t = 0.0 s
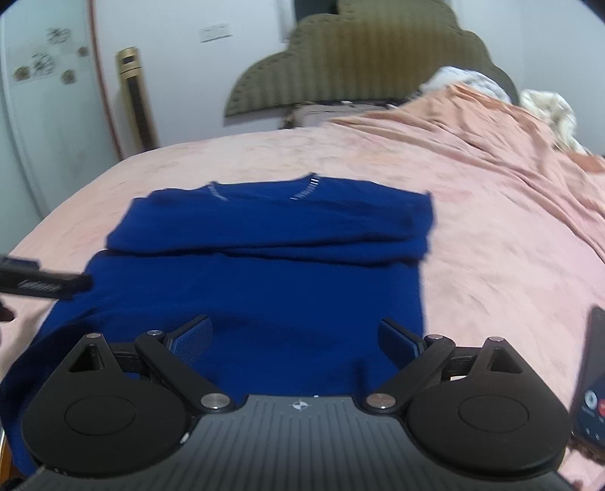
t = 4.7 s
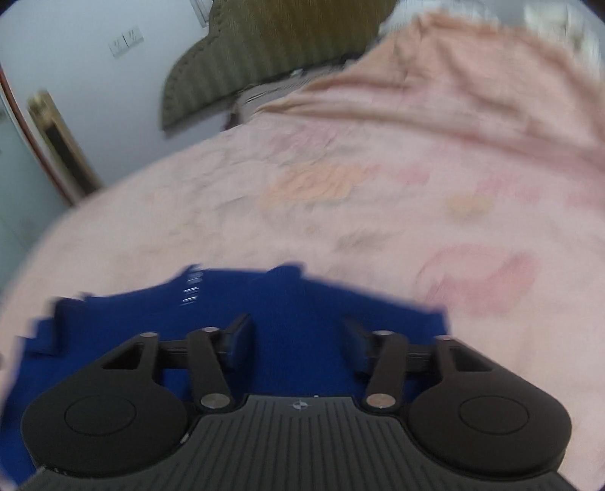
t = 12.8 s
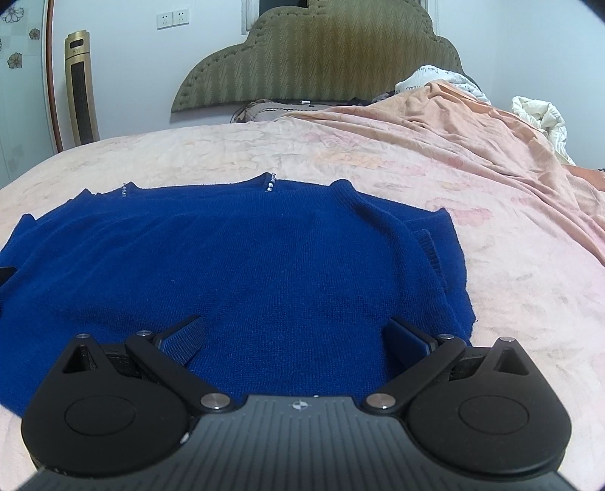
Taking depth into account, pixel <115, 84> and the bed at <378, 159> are 1436 millimetres apart.
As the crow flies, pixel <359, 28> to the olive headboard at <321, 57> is 293 millimetres.
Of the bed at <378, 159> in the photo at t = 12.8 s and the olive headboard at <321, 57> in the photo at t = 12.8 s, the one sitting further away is the olive headboard.
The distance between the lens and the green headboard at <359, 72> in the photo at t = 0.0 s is 1328 millimetres.
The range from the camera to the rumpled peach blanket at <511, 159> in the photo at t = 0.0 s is 419 millimetres.
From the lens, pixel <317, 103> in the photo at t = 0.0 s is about 1378 millimetres away.
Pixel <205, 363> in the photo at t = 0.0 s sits 189 millimetres from the camera.
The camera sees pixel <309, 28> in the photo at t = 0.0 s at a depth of 1159 millimetres.
